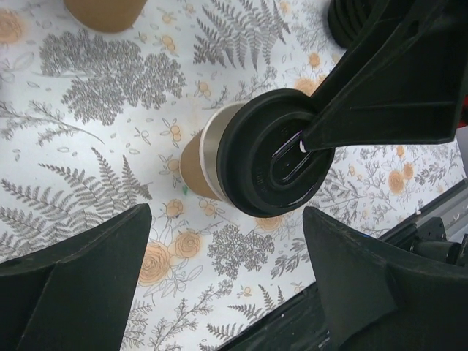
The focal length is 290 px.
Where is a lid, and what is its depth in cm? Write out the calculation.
Pixel: (268, 178)
Endpoints: (247, 104), (296, 208)
Span in the image = sqrt((296 - 247)^2 + (208 - 104)^2) = 115 px
Actual span ≈ 7.9 cm
Distance = focal length * actual span / span in the image = 290 * 7.9 / 115 = 19.9 cm
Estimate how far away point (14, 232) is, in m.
0.23
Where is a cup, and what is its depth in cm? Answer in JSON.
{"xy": [107, 16], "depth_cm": 23.5}
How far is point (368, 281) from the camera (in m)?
0.08
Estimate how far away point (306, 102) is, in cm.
18.6
